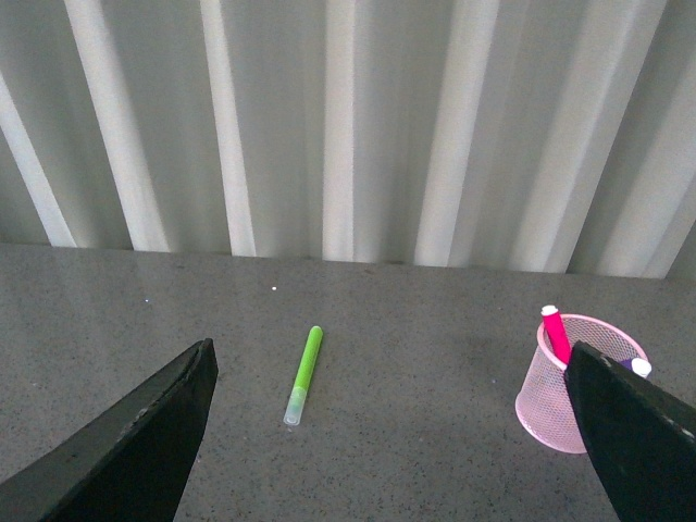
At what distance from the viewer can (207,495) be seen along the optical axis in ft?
1.165

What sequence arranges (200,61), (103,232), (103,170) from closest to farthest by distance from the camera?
1. (200,61)
2. (103,170)
3. (103,232)

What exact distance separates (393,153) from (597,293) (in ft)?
1.188

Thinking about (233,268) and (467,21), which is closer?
(467,21)

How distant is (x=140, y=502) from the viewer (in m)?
0.071

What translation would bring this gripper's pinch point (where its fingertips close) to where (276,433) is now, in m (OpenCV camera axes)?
(-0.076, 0.136, 0.306)

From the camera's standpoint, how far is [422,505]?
355mm

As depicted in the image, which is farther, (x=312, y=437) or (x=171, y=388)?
(x=312, y=437)

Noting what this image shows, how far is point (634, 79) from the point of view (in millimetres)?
532

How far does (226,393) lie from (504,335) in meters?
0.339

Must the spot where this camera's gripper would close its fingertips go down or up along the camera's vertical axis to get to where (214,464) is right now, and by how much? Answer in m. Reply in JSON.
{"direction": "down", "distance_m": 0.152}

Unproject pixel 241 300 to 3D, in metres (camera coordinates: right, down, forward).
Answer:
(-0.142, 0.046, 0.582)

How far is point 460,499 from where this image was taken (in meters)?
0.360

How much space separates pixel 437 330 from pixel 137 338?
1.197 ft

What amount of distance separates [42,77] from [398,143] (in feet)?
1.571

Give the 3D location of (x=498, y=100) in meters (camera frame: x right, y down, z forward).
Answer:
(0.194, -0.213, 0.554)

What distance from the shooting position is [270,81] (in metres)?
0.558

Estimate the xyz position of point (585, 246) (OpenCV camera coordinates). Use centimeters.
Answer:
(38.5, -3.3, 69.7)

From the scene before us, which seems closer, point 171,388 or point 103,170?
point 171,388

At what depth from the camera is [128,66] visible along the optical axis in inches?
21.20

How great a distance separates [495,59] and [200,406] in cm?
54.7

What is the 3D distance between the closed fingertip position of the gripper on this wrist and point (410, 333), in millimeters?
446

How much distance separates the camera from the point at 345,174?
59.0 cm

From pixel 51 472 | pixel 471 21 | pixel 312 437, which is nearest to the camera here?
pixel 51 472

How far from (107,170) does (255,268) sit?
26.6 cm

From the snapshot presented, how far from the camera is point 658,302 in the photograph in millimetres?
619

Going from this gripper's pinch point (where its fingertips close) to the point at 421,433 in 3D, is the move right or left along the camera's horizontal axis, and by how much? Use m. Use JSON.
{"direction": "right", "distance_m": 0.062}
